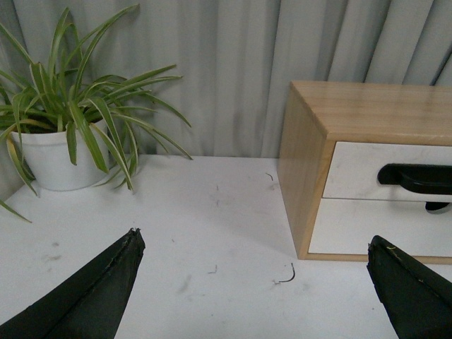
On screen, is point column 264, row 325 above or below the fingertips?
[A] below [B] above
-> [A]
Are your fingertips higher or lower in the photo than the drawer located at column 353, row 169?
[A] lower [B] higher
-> [A]
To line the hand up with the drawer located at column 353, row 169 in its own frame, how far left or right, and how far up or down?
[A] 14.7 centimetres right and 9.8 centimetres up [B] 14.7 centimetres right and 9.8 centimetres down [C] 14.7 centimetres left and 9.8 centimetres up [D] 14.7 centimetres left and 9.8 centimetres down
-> [B]
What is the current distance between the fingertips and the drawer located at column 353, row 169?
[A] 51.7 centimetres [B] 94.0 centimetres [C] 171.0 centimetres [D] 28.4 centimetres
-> [D]
